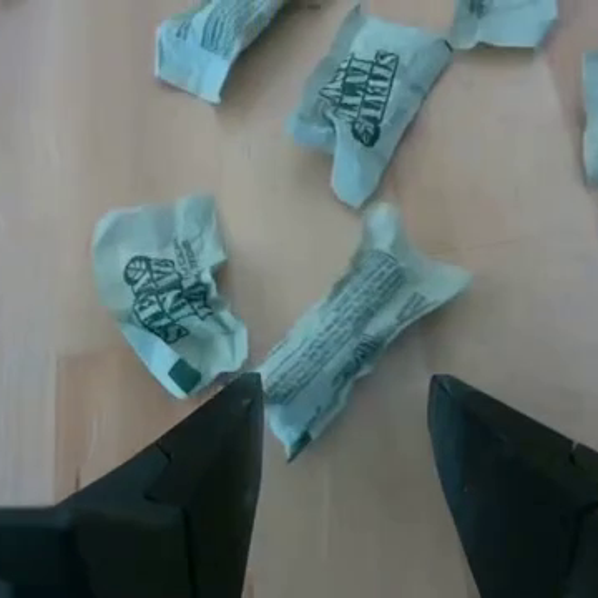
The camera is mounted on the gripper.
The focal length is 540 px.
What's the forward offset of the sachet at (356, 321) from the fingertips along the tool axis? 1.1 centimetres
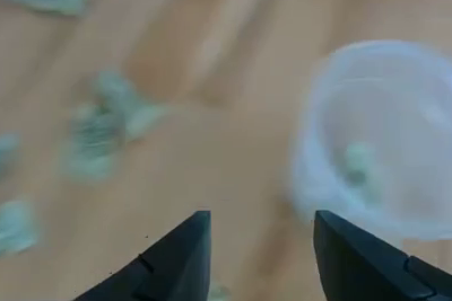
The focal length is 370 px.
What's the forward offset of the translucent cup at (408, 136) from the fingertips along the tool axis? 12.7 centimetres
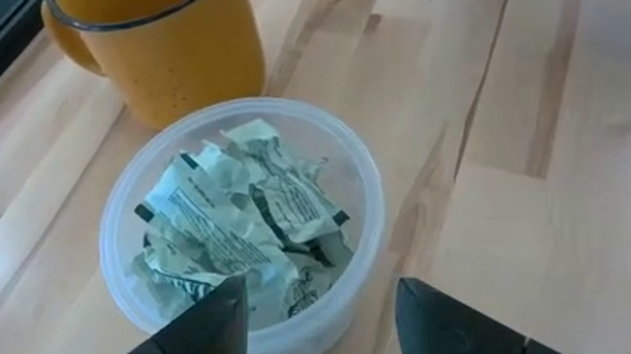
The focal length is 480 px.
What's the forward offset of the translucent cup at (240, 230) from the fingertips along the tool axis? 5.9 centimetres
